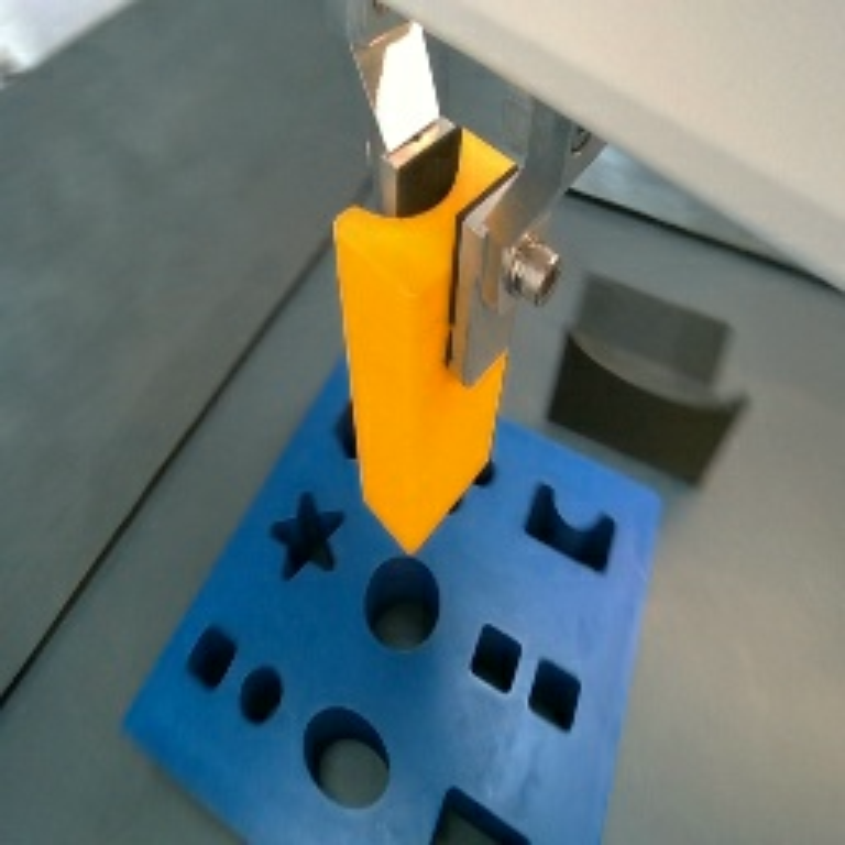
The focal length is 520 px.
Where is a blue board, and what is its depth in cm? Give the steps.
Position in the image: (496, 714)
Endpoints: (209, 578), (621, 710)
Span in the image = sqrt((621 - 209)**2 + (710 - 578)**2) = 433 px
True span ~ 23.1 cm
Distance = focal length * true span / span in the image = 520 * 23.1 / 433 = 27.7 cm
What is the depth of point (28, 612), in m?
0.321
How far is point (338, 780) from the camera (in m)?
0.291
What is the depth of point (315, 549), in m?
0.322
